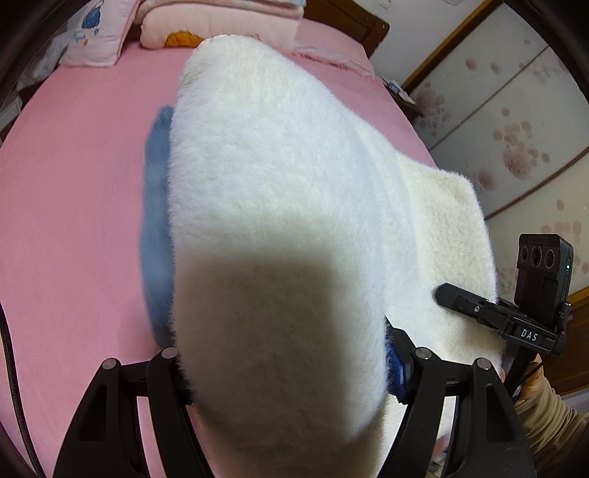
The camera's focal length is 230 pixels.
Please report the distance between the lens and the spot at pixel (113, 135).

around 362 millimeters

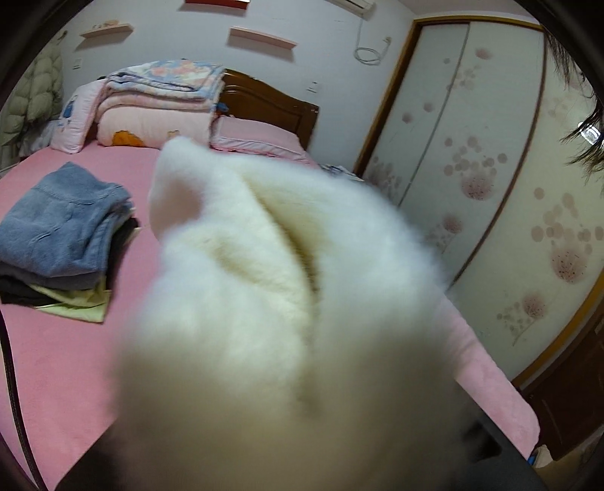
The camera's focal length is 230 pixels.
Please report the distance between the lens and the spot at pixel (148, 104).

around 735 millimeters

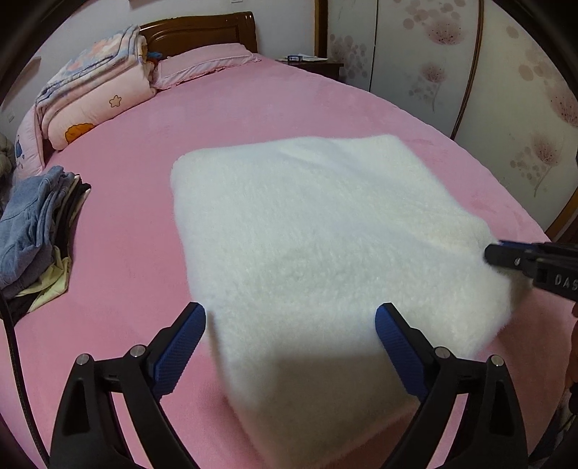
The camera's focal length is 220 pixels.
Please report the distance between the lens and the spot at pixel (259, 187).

around 174 millimeters

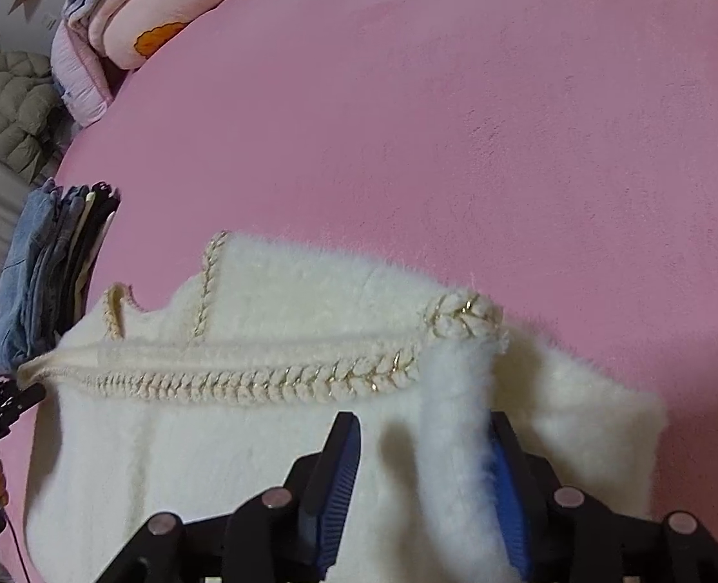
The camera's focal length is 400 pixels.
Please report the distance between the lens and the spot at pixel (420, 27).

around 274 millimeters

